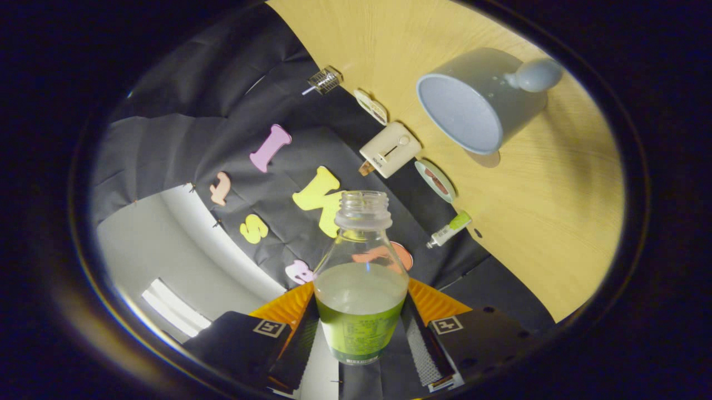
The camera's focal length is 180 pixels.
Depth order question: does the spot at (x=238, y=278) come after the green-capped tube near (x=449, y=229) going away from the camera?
yes
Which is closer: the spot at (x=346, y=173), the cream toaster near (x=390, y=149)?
the cream toaster near (x=390, y=149)
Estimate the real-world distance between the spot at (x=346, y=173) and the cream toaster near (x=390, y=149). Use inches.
15.3 inches
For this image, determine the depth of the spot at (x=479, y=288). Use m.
0.724 meters
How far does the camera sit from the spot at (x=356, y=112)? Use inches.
28.6 inches
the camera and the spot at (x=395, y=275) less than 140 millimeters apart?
yes
